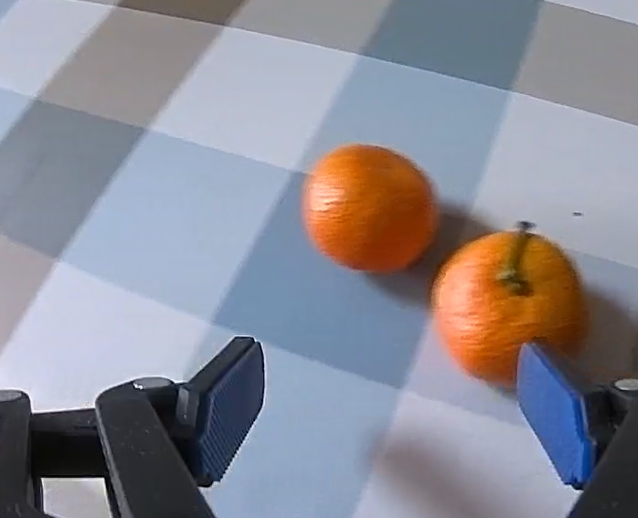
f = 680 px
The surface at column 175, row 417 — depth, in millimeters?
105 millimeters
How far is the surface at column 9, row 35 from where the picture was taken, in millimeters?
309 millimeters
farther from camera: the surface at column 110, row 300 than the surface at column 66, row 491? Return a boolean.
true
